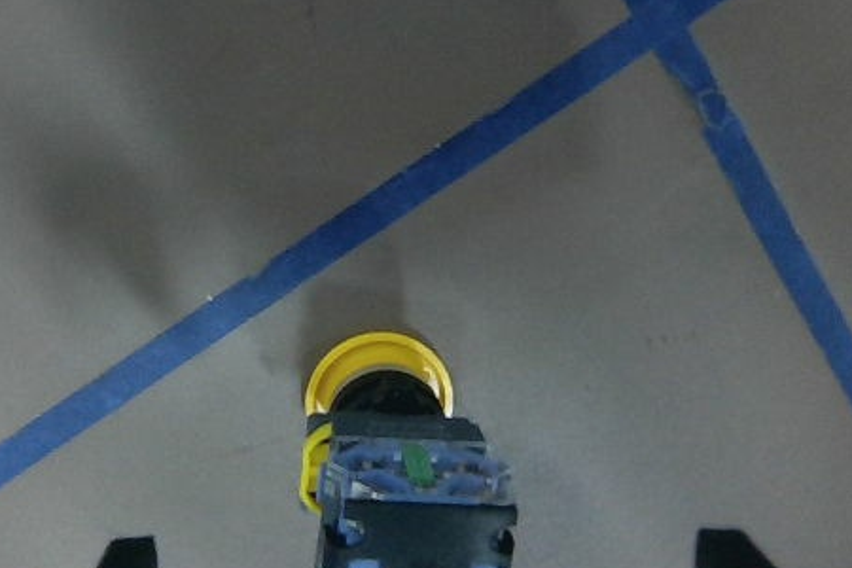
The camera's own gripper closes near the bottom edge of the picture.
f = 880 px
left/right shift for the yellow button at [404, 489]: Left 0.1 in.
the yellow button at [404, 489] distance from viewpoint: 6.5 in.
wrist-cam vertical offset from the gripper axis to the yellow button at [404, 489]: Up 0.4 in.
